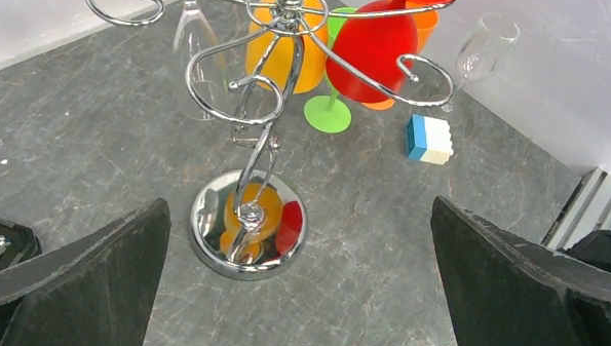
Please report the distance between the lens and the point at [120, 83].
Approx. 64.1 cm
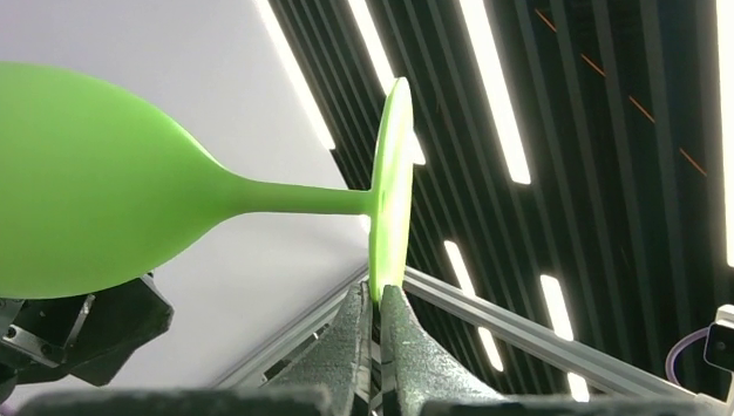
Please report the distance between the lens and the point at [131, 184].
Approx. 13.3 cm
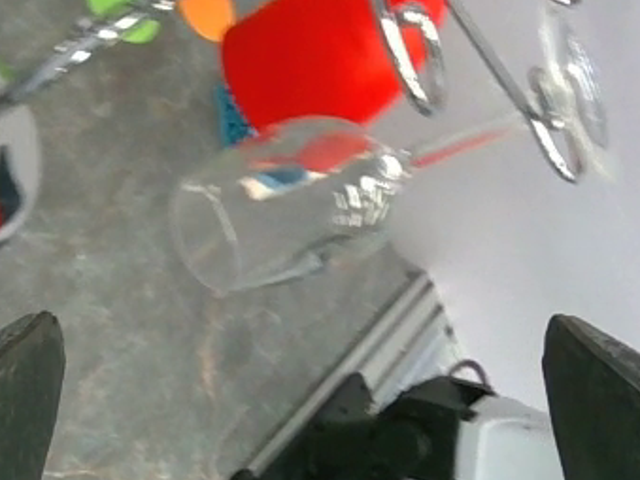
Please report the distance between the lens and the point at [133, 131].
Approx. 59.7 cm
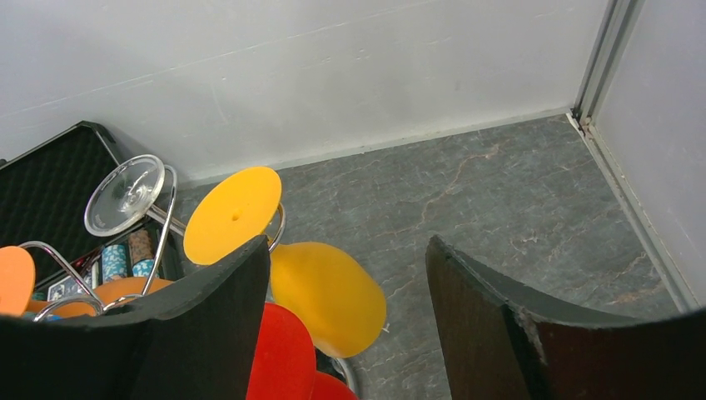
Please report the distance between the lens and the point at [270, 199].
Approx. 22.0 cm
